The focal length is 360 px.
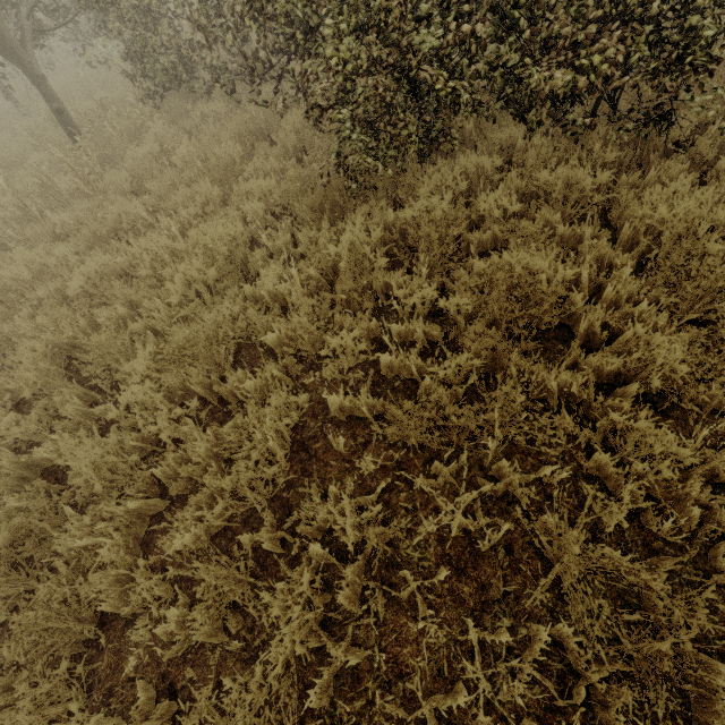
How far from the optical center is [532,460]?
2711mm

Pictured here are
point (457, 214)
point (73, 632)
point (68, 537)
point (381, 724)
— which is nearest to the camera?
point (381, 724)

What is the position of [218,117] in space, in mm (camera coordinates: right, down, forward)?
(-2867, -4868, 7195)

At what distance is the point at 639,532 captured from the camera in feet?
7.67

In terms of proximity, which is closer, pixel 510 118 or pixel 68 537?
pixel 68 537

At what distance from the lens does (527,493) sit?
250 centimetres

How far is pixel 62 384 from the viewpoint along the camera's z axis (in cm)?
389

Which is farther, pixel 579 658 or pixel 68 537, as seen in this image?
pixel 68 537

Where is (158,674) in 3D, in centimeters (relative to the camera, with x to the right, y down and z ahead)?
(-137, 209, 243)

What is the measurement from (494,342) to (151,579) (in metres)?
2.99

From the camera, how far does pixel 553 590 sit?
2.26 meters

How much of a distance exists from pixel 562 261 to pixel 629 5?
1921mm

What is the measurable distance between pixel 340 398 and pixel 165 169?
603cm

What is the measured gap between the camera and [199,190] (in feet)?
16.7

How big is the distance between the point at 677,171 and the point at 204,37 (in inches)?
261

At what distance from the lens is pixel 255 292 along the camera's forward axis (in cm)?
413

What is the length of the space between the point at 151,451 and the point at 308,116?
3428 mm

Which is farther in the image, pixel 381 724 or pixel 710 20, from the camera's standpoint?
pixel 710 20

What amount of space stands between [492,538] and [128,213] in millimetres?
6267

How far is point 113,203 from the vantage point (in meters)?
5.71

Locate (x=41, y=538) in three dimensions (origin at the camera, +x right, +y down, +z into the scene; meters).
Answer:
(-2.79, 1.53, 3.15)

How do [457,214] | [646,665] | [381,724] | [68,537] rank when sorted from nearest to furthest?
1. [646,665]
2. [381,724]
3. [68,537]
4. [457,214]

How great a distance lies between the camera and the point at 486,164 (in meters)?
4.14
